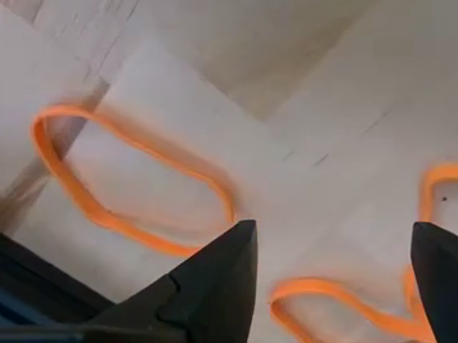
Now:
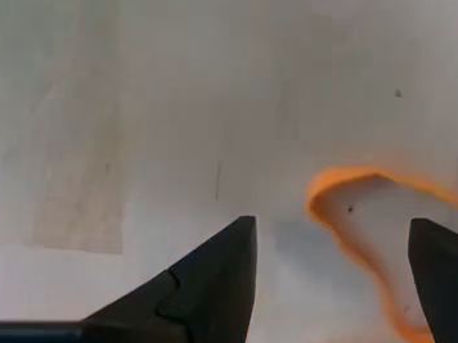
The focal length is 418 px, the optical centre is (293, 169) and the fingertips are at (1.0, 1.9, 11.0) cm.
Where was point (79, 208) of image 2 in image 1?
[259, 69]
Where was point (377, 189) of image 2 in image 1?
out of view
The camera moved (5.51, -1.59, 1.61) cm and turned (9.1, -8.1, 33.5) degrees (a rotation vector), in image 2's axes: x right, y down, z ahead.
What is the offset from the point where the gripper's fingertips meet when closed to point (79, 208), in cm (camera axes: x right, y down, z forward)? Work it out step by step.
Match in image 1: (259, 69)
Lens distortion: small
With the camera's turn undone = (259, 69) rotated by (-9.1, 8.1, -33.5) degrees = (286, 152)
Parallax in x = 286 - 79 = 207 px
Pixels from centre = 286 - 293 = -7 px
Depth = (focal length * move right - pixels from centre * move ahead) / parallax = (418 * 5.51 - (-7) * 1.61) / 207 = (2303.18 - (-11.27)) / 207 = 2314.45 / 207 = 11.2 cm
Right of the camera = (x - centre x) * depth / focal length = (79 - 293) * 11.2 / 418 = -5.7 cm
Down from the camera = (y - centre y) * depth / focal length = (208 - 169) * 11.2 / 418 = 1.0 cm
From the fingertips = (right, down, depth) - fingertips = (-5.7, 1.0, 11.2) - (1.0, 1.9, 11.0) = (-6.7, -0.9, 0.2) cm
Between the fingers? no
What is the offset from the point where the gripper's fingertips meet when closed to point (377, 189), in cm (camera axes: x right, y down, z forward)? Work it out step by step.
Match in image 1: out of view, so can't triangulate
Estimated depth ~ 10.8 cm
Right of the camera = (x - centre x) * depth / focal length = (377 - 293) * 10.8 / 418 = 2.2 cm
Down from the camera = (y - centre y) * depth / focal length = (189 - 169) * 10.8 / 418 = 0.5 cm
From the fingertips = (right, down, depth) - fingertips = (2.2, 0.5, 10.8) - (1.0, 1.9, 11.0) = (1.2, -1.4, -0.2) cm
Between the fingers? maybe
